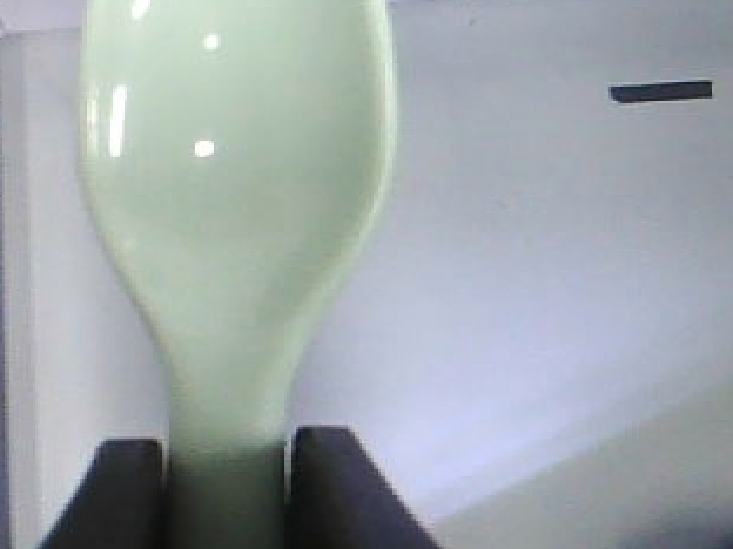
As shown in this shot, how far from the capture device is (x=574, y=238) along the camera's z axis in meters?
1.255

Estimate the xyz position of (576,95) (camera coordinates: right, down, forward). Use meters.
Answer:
(0.206, -0.178, 1.179)

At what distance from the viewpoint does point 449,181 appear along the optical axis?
1.248 meters

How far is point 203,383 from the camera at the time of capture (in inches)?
4.71

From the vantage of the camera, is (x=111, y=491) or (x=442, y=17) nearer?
(x=111, y=491)

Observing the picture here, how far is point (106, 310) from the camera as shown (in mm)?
1178

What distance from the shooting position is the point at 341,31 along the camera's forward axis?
113 mm

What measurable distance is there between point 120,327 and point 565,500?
47.8 cm

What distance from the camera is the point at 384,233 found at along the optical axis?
1.237 m

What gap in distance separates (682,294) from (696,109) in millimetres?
206

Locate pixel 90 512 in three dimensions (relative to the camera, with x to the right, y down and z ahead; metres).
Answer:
(-0.023, 0.020, 0.098)

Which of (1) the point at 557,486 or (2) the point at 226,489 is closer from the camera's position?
(2) the point at 226,489

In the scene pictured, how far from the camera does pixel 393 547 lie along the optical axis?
0.306ft

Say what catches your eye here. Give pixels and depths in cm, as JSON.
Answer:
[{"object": "spoon", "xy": [233, 109], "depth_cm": 11.0}]

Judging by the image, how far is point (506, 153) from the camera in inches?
49.49

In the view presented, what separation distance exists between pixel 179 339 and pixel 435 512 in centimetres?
110.3

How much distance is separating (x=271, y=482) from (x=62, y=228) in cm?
111.1
